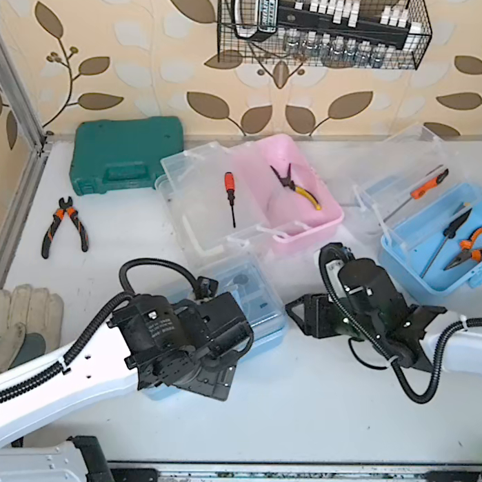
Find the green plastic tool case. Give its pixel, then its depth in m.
(107, 153), 1.144 m
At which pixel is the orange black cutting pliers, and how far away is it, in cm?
(66, 207), 108.5 cm
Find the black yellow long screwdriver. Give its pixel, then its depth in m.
(449, 232), 1.041 m
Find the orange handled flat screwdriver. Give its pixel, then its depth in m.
(429, 185), 1.004 m
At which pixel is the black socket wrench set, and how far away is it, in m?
(316, 32), 0.882 m
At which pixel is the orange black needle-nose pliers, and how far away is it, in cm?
(465, 249), 101.3 cm
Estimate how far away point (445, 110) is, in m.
1.193
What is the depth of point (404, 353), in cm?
65.3
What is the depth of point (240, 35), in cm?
92.8
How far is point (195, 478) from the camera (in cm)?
77.4
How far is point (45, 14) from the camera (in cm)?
101.0
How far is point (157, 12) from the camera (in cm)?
101.0
